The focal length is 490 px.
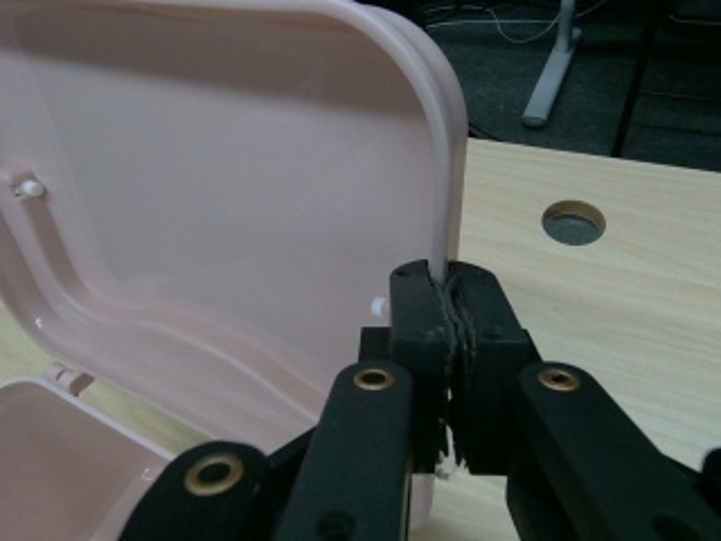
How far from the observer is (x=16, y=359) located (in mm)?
419

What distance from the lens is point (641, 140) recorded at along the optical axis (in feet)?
4.214

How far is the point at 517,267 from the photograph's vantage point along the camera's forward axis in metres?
0.372

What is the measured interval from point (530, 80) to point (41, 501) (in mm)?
1623

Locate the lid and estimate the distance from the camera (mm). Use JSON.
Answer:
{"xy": [199, 170], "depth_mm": 188}

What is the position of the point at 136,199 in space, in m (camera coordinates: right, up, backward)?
(-0.092, 0.029, -0.209)

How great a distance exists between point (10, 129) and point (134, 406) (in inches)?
8.66

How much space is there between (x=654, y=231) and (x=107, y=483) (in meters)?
0.422

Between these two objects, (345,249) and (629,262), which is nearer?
(345,249)

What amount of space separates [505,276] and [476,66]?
4.813 ft

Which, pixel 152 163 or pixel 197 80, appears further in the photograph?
pixel 152 163

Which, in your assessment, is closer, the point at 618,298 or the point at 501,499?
the point at 501,499

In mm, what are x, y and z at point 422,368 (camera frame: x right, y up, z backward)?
(10, -16, -78)

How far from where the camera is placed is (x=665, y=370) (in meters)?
0.301

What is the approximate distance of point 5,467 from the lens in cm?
25.4

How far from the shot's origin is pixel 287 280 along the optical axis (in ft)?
0.617

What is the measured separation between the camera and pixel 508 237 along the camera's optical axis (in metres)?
0.391

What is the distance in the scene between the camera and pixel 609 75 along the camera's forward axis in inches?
57.71
